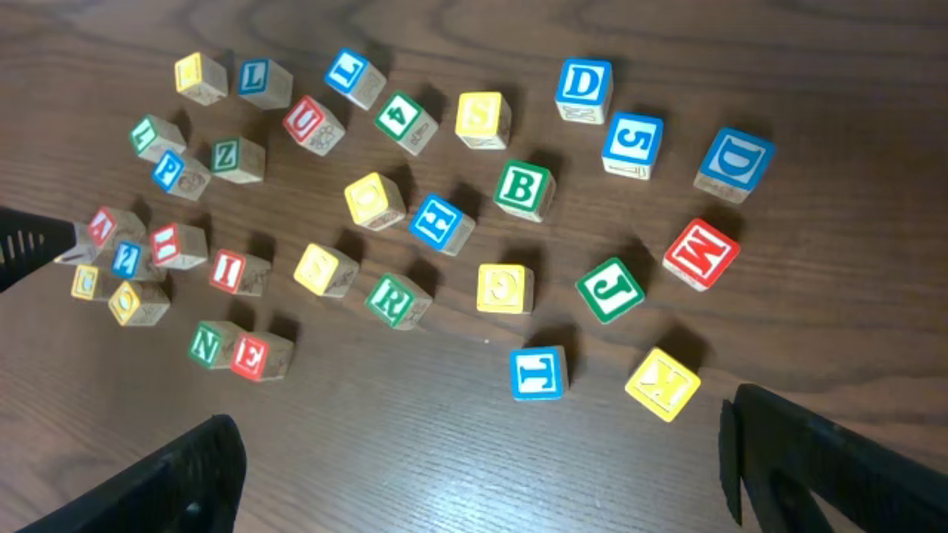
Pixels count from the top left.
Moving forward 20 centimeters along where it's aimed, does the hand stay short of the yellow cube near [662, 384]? Nope.
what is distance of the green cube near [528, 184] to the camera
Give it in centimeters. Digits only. 30.7
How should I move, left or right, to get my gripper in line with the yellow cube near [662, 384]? right
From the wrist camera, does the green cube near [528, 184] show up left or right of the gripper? right
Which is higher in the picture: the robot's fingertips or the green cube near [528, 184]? The green cube near [528, 184].
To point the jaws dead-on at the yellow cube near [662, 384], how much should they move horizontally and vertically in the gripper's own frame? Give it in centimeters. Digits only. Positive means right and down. [10.7, 10.0]
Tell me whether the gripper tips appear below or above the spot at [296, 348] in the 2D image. Below.
